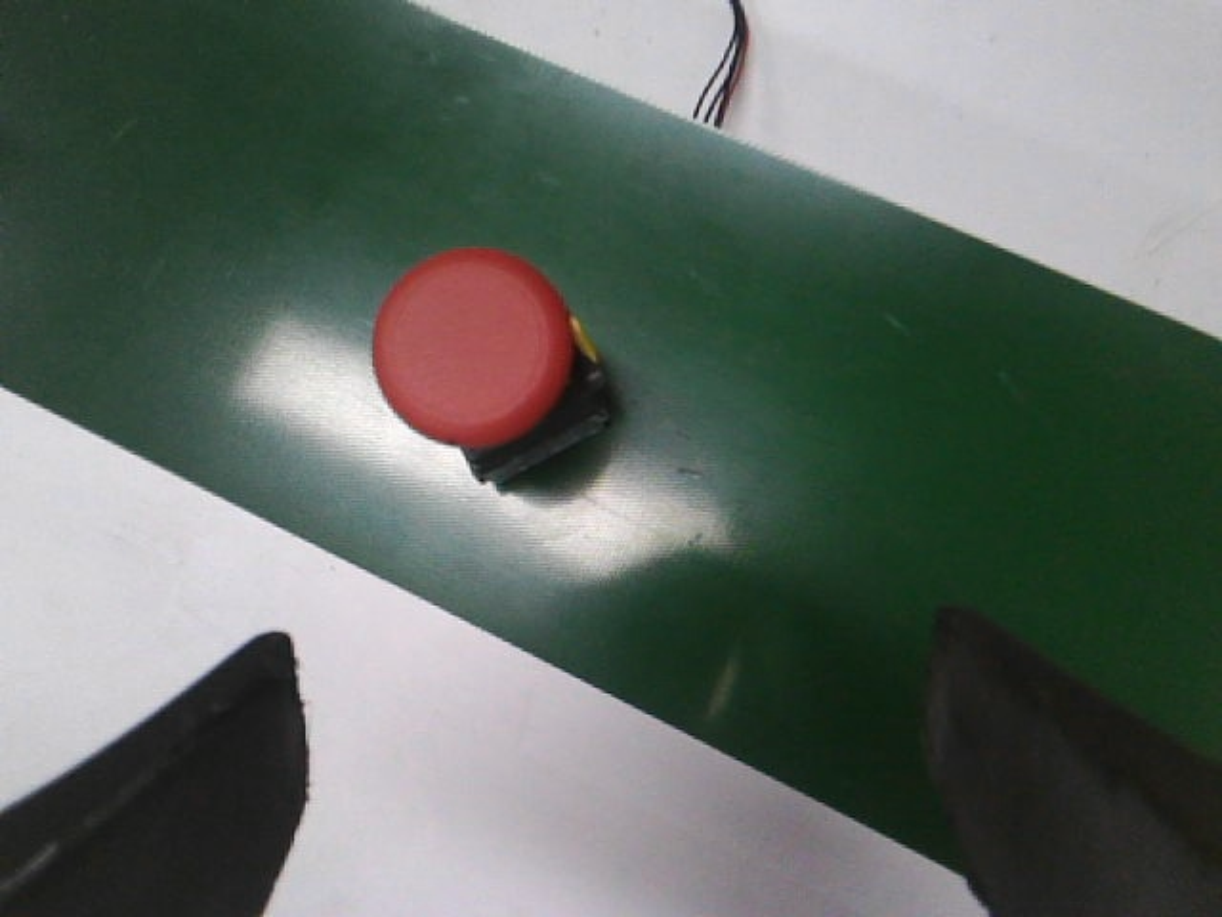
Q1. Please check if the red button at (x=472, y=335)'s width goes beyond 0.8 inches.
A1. Yes.

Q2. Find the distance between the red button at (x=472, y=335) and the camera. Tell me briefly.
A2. The depth of the red button at (x=472, y=335) is 6.8 inches.

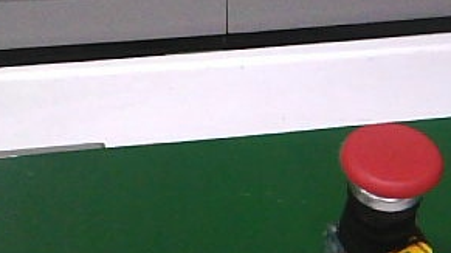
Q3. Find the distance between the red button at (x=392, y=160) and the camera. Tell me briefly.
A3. The depth of the red button at (x=392, y=160) is 10.8 inches.

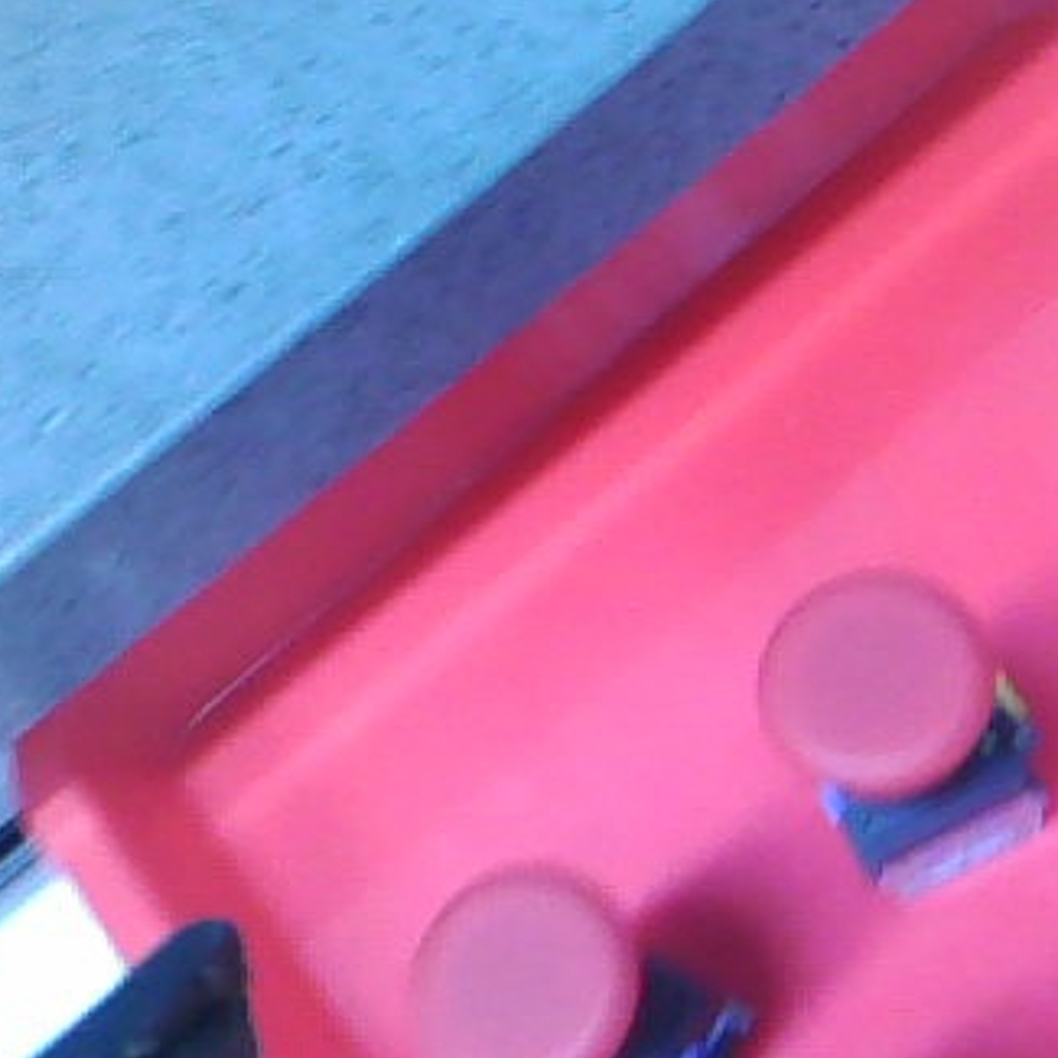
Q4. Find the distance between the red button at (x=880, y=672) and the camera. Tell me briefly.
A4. The depth of the red button at (x=880, y=672) is 10.1 inches.

